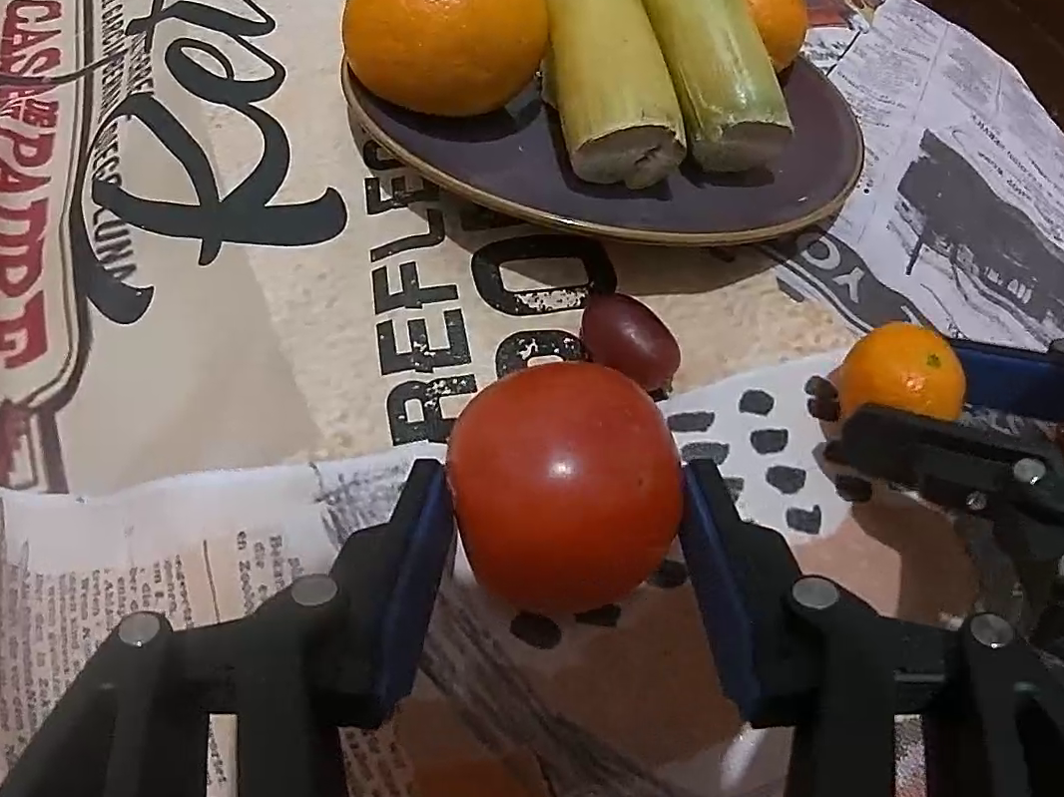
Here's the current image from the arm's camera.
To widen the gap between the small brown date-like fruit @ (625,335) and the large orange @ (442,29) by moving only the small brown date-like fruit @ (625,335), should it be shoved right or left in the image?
Right.
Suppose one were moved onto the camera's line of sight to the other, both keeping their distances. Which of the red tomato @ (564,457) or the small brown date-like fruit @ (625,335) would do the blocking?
The red tomato.
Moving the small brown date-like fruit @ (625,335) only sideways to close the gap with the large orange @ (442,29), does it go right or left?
Left.
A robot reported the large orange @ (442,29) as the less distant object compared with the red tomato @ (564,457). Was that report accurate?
No.
